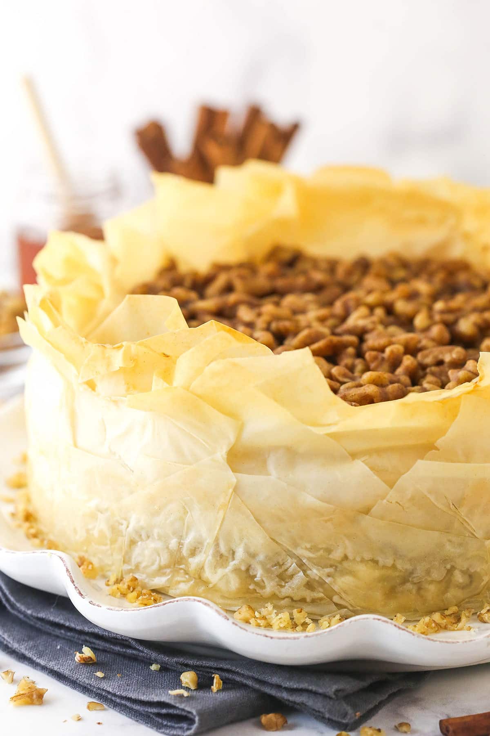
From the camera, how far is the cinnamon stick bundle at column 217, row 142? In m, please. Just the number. 0.703
